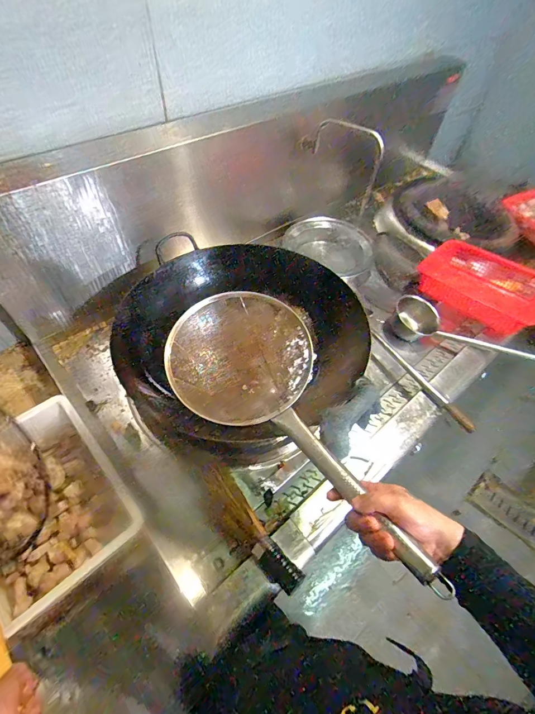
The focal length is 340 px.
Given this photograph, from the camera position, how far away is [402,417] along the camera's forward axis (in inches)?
33.91

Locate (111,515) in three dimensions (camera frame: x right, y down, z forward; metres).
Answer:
(-0.326, 0.333, 0.719)

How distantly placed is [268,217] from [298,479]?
948 mm

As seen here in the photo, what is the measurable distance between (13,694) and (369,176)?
127.2cm

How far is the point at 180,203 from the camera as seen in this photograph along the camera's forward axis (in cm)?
127.4

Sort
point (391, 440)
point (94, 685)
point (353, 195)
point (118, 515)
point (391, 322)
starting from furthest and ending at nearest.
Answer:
point (353, 195) > point (391, 322) > point (391, 440) > point (118, 515) > point (94, 685)

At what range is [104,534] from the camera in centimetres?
69.2

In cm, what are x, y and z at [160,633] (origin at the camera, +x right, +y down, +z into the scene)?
(-17.3, 44.9, 55.6)

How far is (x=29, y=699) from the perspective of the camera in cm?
33.9

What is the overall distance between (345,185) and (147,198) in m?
0.704

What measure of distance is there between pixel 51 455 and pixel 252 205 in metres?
1.021

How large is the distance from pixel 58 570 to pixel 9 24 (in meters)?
0.999

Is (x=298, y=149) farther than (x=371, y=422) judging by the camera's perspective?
Yes

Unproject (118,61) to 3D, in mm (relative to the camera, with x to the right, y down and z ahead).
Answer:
(-326, -646, 750)

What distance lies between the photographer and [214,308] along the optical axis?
2.335 feet

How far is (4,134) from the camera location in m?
0.701

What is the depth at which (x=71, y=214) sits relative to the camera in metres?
0.752

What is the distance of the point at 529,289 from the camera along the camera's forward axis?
1.127m

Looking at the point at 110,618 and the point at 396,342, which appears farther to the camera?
the point at 396,342

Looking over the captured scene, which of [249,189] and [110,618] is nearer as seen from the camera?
[110,618]

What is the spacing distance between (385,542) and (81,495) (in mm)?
614

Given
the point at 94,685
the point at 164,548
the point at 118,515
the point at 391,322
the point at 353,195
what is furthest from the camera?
the point at 353,195

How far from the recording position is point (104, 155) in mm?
895
